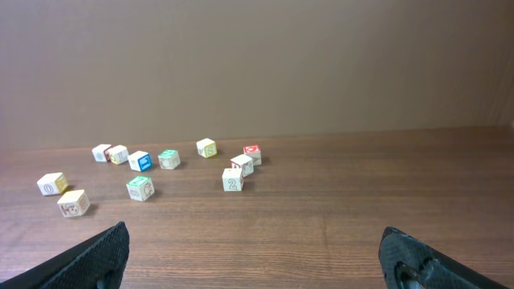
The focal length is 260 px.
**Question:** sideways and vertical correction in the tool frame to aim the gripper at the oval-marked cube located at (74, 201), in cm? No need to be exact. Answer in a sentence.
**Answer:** Aligning the claw with the oval-marked cube located at (74, 201) in the tool frame takes 28 centimeters to the left and 18 centimeters down.

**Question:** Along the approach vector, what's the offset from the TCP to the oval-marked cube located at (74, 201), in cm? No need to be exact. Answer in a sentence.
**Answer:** For the fingertips to be even with the oval-marked cube located at (74, 201), the arm must advance 26 centimeters.

